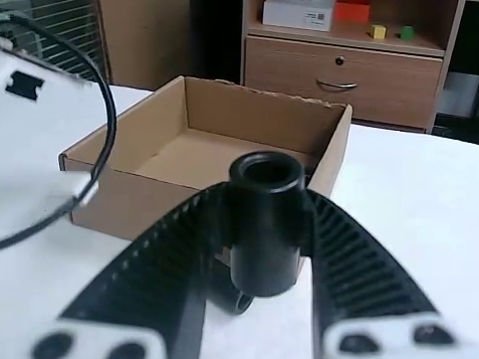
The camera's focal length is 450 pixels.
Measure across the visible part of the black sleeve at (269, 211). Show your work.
Physical span ≈ 4.7 cm
Opposite edges: (268, 297), (270, 151)
Span in pixels = √((270 - 268)² + (297 - 151)²) = 146 px
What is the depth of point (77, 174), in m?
0.316
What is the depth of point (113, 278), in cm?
9.3
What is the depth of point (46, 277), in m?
0.291
